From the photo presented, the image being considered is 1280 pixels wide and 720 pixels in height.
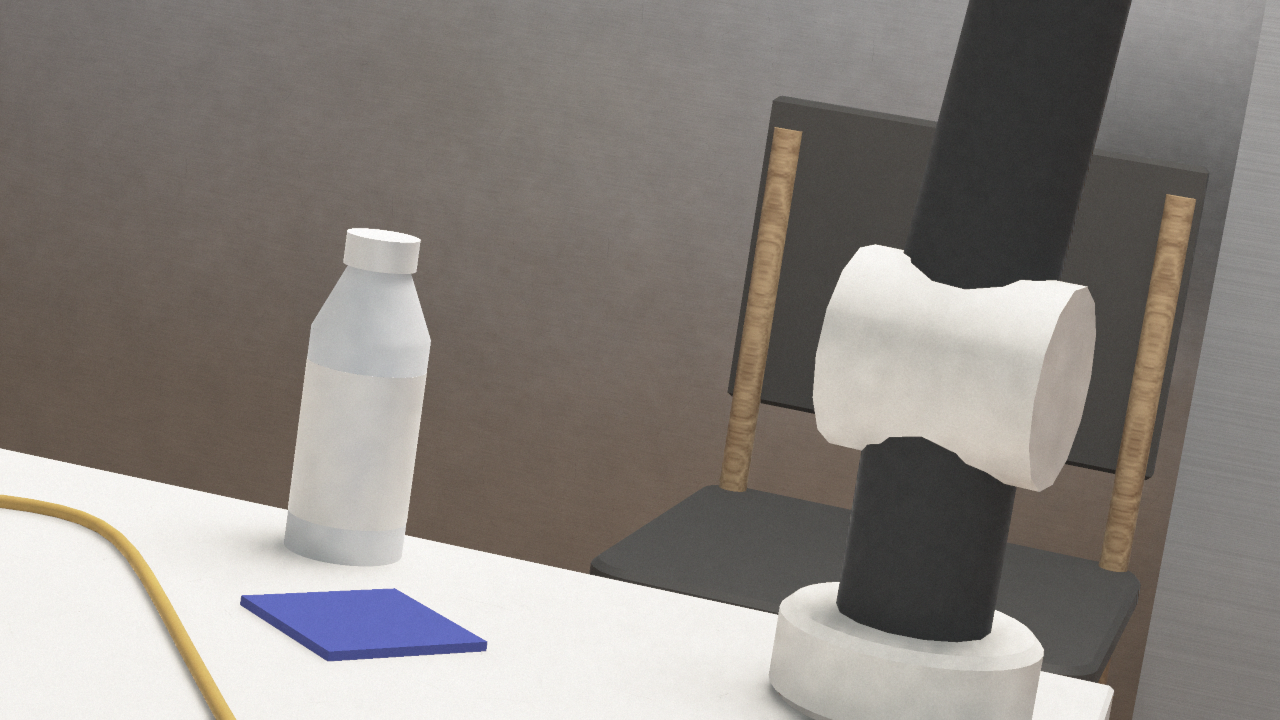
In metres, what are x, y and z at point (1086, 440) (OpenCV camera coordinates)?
(0.425, 0.077, 2.479)

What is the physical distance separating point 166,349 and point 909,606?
291.3cm

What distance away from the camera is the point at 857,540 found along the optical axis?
95.9 cm

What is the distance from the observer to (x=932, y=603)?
0.944m

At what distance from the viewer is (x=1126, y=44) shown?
10.845ft

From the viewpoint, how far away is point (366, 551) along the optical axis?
3.490 ft

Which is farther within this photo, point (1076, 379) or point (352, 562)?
point (352, 562)

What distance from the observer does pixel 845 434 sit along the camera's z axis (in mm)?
954

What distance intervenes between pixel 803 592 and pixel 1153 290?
4.961 ft

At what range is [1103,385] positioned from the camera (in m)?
2.468

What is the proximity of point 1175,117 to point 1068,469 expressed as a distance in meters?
0.475

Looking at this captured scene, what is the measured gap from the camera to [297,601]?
98.8 centimetres

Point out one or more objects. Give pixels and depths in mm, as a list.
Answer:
- tile (362, 624): 971 mm

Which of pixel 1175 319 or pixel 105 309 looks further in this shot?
pixel 105 309

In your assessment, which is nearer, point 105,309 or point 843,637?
point 843,637

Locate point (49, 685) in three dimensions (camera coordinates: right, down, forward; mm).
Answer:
(-196, 108, 863)

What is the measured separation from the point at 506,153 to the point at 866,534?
2646 mm

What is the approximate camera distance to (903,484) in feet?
3.088
